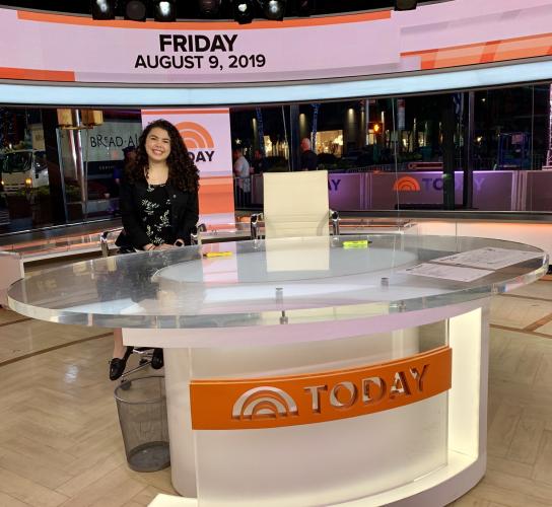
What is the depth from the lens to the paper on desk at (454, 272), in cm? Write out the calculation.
Edges: (408, 268), (483, 277)
True size across the view ≈ 25.4 cm
Size in the image = √((483 - 408)² + (277 - 268)²) = 76 px
Focal length ≈ 570 px
Distance = focal length × true size / size in the image = 570 × 25.4 / 76 = 190.5 cm
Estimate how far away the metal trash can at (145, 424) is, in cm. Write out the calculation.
Edges: (138, 377), (148, 472)
True size across the view ≈ 39.5 cm
Size in the image = √((148 - 138)² + (472 - 377)²) = 96 px
Distance = focal length × true size / size in the image = 570 × 39.5 / 96 = 234.5 cm
